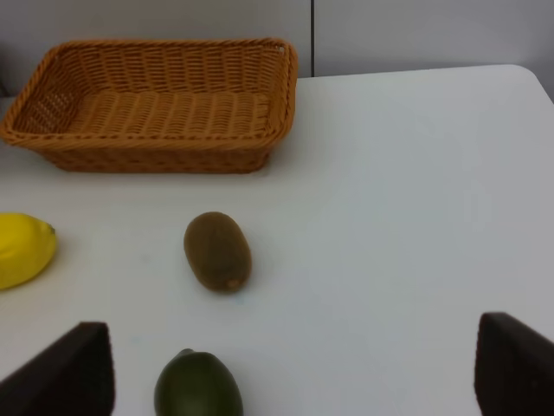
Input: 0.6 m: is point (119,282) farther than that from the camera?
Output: No
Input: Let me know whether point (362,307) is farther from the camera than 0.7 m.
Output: No
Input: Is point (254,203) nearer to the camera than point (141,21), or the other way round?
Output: Point (254,203)
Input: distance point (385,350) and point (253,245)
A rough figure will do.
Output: 0.15 m
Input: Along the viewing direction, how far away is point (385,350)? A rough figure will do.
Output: 0.41 m
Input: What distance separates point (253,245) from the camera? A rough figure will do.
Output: 0.48 m
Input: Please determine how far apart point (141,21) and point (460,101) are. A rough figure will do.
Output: 0.39 m
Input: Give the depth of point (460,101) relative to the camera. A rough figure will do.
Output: 0.62 m
